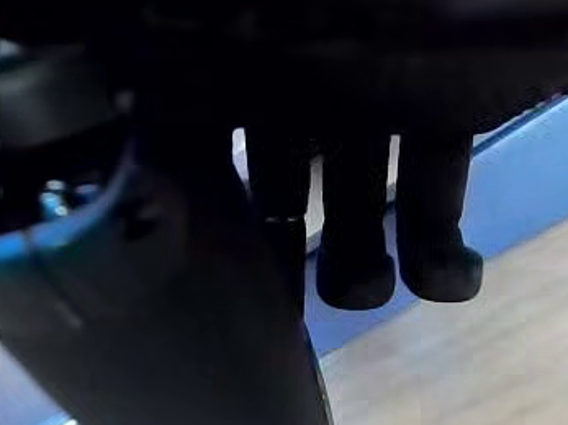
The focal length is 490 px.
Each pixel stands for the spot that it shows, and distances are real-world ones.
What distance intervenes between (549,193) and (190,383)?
0.354 ft

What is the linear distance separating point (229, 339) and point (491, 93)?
0.152 feet

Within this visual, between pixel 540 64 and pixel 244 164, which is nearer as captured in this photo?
pixel 540 64

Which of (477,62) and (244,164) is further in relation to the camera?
(244,164)

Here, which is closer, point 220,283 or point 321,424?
point 220,283

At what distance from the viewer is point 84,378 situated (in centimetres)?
5.8

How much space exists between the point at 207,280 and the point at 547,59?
1.92 inches

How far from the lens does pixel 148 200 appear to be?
5.1 centimetres

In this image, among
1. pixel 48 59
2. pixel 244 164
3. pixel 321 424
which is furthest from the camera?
pixel 244 164

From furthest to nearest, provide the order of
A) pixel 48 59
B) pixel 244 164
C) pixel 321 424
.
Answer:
pixel 244 164 > pixel 321 424 > pixel 48 59

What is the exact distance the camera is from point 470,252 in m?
0.121

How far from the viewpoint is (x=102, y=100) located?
0.052 meters

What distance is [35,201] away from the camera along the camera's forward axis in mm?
52

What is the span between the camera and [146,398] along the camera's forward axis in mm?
61

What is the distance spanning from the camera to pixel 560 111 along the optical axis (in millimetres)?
117

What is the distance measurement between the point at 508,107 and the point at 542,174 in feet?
0.217

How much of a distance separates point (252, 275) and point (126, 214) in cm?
2.0

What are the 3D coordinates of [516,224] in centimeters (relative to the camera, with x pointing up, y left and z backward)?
(-0.3, -6.4, -13.0)

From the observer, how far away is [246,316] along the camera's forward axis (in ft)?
0.206

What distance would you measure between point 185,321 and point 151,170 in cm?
1.8

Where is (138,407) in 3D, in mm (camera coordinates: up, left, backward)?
(-24, 18, -62)

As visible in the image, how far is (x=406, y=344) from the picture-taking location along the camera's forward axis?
0.134 m

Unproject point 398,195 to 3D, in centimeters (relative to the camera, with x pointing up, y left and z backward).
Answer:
(0.4, -2.8, -12.0)
